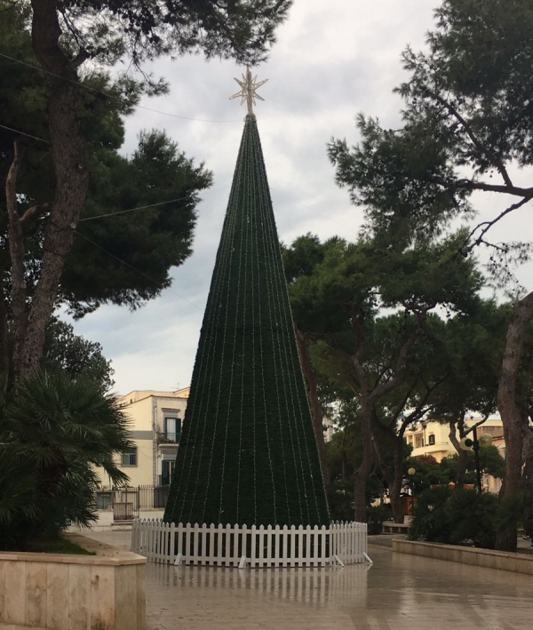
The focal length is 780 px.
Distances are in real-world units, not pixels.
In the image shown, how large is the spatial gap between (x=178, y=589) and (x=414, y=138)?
11230 mm

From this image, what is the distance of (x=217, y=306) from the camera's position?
46.5 ft

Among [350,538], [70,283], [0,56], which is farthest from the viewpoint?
[70,283]

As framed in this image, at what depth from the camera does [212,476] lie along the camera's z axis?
1293 cm

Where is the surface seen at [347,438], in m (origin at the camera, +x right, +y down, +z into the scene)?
(4.35, 6.61, 41.81)

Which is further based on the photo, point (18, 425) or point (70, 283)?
point (70, 283)

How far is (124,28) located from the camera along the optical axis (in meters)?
15.6

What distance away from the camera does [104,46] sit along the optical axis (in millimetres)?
15961

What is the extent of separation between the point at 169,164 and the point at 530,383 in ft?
48.2

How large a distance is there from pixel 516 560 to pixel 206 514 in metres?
5.28

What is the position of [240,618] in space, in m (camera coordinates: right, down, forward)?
(-0.25, 2.87, 7.38)

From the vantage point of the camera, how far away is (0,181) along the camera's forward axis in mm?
17828

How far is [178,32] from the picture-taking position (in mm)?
15695

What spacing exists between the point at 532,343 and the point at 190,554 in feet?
56.3

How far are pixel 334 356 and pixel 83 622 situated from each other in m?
23.5

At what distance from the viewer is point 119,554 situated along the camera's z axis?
7.40 m

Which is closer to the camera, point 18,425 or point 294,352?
point 18,425

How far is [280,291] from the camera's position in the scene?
46.5 feet

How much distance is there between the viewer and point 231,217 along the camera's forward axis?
1482 centimetres

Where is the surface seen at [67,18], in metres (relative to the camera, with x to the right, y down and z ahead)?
(-3.96, -5.88, 15.49)

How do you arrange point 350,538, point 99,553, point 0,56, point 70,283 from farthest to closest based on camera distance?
point 70,283, point 0,56, point 350,538, point 99,553

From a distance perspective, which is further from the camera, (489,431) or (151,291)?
(489,431)

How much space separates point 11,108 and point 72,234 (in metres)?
3.69
